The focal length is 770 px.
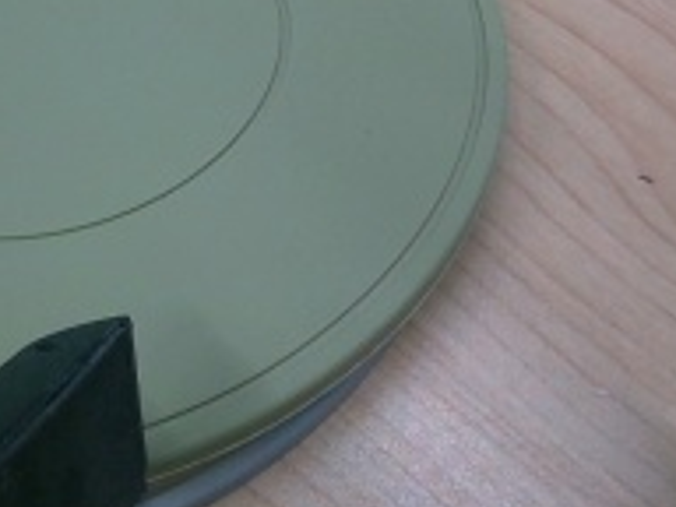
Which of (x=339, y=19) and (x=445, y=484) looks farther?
(x=339, y=19)

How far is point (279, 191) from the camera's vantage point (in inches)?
4.92

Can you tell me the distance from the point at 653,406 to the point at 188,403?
71 mm

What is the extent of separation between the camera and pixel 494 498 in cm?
11.1

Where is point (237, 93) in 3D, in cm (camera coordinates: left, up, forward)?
(1.7, 2.7, 13.4)

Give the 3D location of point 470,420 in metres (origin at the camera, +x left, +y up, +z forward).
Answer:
(-0.021, -0.026, 0.117)

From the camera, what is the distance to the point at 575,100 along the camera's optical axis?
0.149 meters

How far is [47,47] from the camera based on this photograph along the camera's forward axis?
0.134 metres

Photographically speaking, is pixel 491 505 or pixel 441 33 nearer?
pixel 491 505

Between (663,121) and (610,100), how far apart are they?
1.1 centimetres

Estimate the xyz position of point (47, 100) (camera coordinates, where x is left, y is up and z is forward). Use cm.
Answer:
(4.8, 2.5, 13.3)

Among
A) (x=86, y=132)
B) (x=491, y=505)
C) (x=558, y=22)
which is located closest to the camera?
(x=491, y=505)

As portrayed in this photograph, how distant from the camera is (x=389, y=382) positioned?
121mm

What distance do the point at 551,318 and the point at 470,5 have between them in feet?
0.189

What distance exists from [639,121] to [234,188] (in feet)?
0.258

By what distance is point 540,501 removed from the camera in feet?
0.361

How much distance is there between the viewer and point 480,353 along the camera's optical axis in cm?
12.3

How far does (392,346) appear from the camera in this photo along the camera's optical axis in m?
0.124

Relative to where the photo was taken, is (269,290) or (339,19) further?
(339,19)

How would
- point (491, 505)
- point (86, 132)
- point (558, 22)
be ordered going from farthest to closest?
point (558, 22), point (86, 132), point (491, 505)

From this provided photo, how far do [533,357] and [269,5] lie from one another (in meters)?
0.078

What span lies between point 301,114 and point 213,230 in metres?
0.026

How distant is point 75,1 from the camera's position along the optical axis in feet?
0.469
